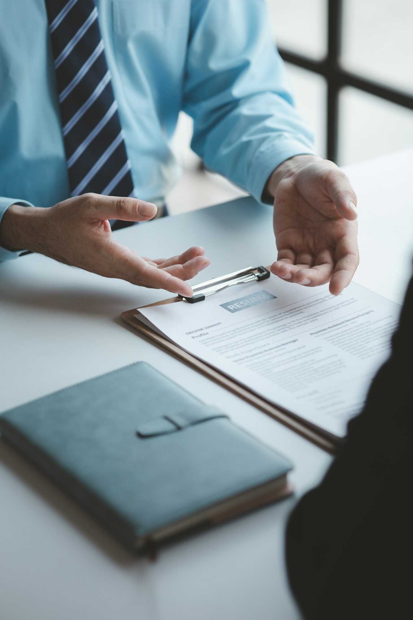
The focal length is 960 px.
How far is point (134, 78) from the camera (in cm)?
138.7
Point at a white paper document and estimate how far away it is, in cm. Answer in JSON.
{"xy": [288, 343], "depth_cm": 94.8}
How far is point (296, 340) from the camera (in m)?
0.952
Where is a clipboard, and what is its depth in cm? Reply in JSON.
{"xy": [217, 375], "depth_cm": 91.5}
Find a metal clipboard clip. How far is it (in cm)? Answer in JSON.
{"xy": [226, 282], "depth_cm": 105.6}
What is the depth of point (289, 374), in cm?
90.3
